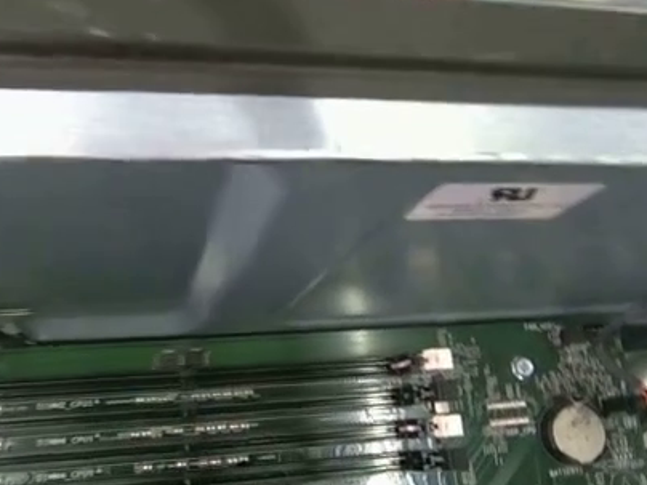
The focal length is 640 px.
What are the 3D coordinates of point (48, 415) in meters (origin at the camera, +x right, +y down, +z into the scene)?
(-0.081, 0.051, 0.178)

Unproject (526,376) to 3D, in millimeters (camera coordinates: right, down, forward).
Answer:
(70, 47, 229)

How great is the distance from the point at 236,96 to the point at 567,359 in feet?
0.682

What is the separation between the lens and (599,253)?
15.5 centimetres

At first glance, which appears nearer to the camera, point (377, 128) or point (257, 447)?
point (377, 128)

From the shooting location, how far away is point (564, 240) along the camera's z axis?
142 mm

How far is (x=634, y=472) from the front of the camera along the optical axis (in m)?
0.230

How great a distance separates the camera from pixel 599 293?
7.81 inches

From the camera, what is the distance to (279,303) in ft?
0.553

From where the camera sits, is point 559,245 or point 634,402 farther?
point 634,402

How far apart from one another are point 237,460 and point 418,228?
10.6 centimetres

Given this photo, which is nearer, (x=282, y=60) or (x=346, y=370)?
(x=282, y=60)

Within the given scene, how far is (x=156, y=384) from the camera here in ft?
0.623

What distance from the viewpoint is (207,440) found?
0.622 feet

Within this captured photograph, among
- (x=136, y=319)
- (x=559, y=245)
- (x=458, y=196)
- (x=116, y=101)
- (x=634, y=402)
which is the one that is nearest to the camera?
(x=116, y=101)

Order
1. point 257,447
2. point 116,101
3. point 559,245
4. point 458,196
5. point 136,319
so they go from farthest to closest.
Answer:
point 257,447, point 136,319, point 559,245, point 458,196, point 116,101

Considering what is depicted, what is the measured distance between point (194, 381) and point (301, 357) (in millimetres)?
36

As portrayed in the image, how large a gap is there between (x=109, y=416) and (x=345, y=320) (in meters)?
0.077

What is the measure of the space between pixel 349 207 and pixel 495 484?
146 mm

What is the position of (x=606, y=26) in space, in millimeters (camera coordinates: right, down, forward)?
(31, -24, 75)

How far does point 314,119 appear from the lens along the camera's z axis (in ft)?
0.205

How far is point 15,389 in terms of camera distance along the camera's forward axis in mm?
177
